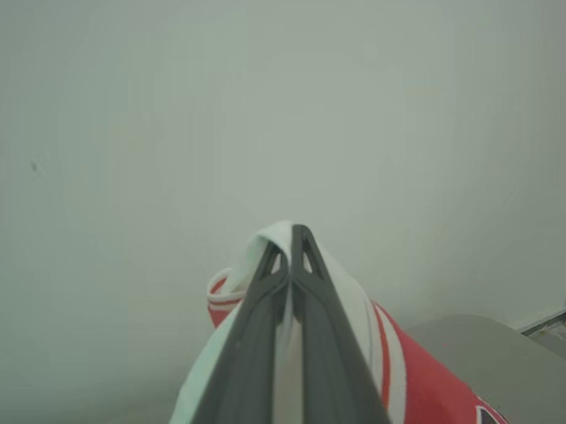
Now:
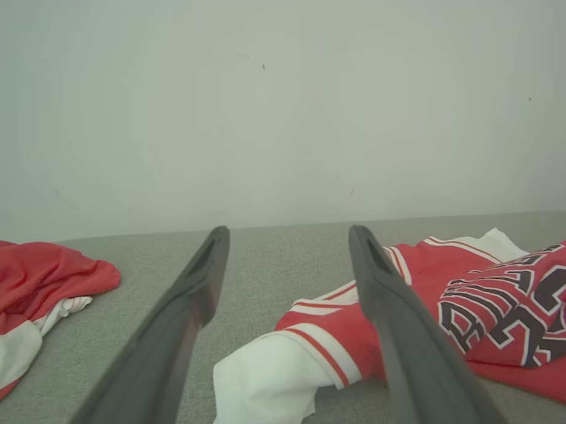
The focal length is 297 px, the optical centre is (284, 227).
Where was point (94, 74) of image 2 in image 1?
out of view
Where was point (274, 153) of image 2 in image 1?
[92, 281]
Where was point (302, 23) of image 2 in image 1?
[121, 97]
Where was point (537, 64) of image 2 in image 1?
[431, 158]
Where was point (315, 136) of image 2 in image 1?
[158, 253]
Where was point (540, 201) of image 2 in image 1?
[437, 295]
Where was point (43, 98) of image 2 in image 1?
out of view
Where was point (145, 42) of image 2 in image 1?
out of view
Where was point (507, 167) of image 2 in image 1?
[404, 266]
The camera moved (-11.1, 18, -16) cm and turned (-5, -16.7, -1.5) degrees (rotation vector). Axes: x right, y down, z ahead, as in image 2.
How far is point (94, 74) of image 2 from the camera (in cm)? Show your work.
In image 1: out of view, so can't triangulate
Depth by eye ~ 50.7 cm
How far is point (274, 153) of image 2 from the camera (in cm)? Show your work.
In image 1: (92, 281)
Lens distortion: small
Without the rotation = (92, 281) rotated by (5, 16.7, 1.5) degrees = (198, 246)
Parallax in y = 246 - 153 = 93 px
Pixels from centre = 246 - 227 = 19 px
Depth = (focal length * move down - pixels from centre * move ahead) / parallax = (297 * 18 - 19 * (-16)) / 93 = (5346 - (-304)) / 93 = 5650 / 93 = 60.8 cm
